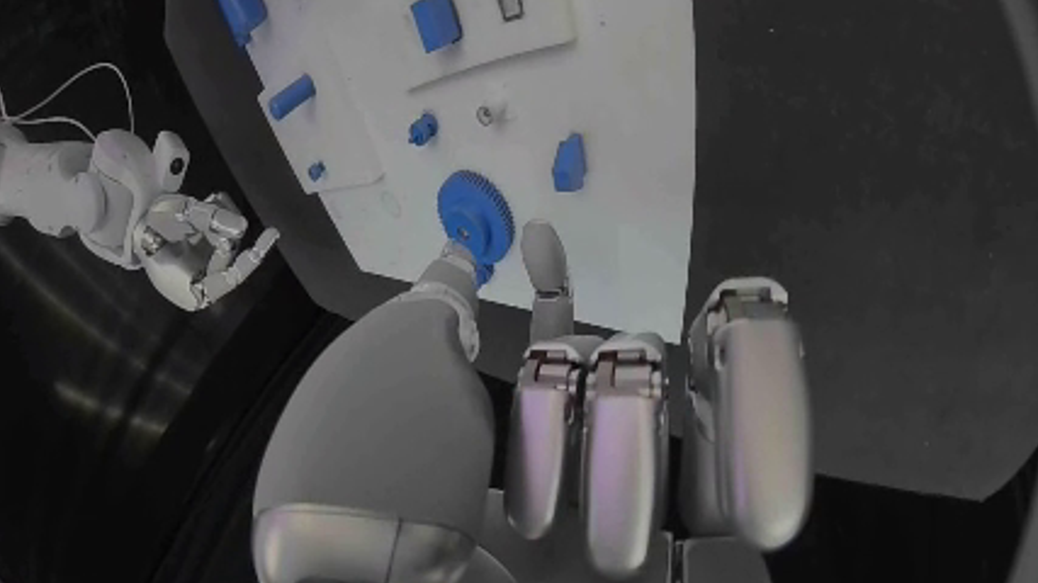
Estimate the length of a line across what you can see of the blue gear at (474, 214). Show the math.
Real size ≈ 5.7 cm
Edges: (442, 184), (508, 245)
Size in the image = √((508 − 442)² + (245 − 184)²) = 90 px
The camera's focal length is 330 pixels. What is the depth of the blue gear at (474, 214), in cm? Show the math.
Depth = focal length × real size ÷ size in the image = 330 × 5.7 ÷ 90 = 20.9 cm
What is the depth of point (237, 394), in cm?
102.1
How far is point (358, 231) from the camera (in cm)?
35.5
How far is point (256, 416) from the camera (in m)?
1.040
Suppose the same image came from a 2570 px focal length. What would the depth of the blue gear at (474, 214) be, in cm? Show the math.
Depth = focal length × real size ÷ size in the image = 2570 × 5.7 ÷ 90 = 162.8 cm
